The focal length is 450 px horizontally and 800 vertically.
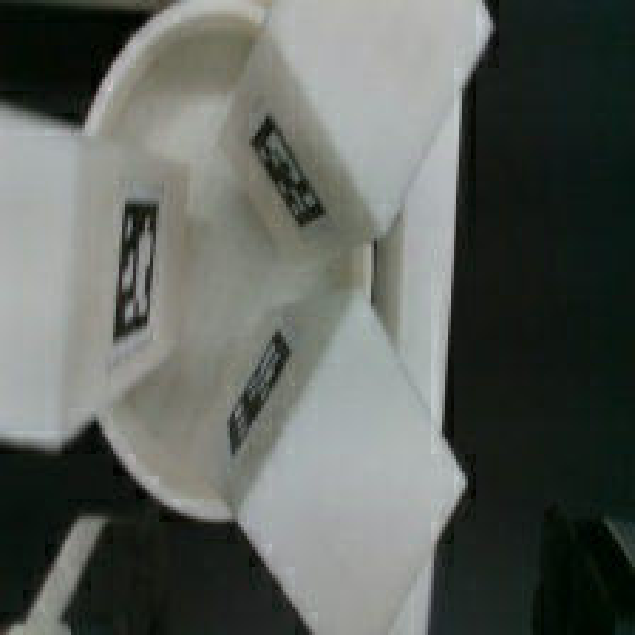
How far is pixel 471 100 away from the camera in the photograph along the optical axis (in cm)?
19.3

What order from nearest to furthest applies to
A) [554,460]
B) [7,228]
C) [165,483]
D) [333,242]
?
[7,228] < [333,242] < [165,483] < [554,460]

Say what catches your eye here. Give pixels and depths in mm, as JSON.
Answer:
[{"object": "seat", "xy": [199, 86], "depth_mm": 159}]

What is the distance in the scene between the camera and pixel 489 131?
0.196 metres

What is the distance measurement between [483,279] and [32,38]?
185mm

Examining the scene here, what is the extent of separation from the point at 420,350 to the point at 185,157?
0.094 meters

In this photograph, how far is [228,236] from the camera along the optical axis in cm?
16.7

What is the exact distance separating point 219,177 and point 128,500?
3.25 inches

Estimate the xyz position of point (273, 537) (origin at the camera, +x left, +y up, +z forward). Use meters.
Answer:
(0.009, -0.024, 0.087)

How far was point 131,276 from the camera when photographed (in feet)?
0.361

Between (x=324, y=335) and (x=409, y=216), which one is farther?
(x=409, y=216)

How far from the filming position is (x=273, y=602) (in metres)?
0.199

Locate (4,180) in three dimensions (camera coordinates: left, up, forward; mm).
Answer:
(55, 13, 78)

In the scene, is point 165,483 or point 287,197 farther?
point 165,483

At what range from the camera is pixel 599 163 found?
20.8 cm

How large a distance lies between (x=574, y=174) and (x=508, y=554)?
0.107m

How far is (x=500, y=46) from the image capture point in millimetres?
193

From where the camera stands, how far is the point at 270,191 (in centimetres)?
13.2
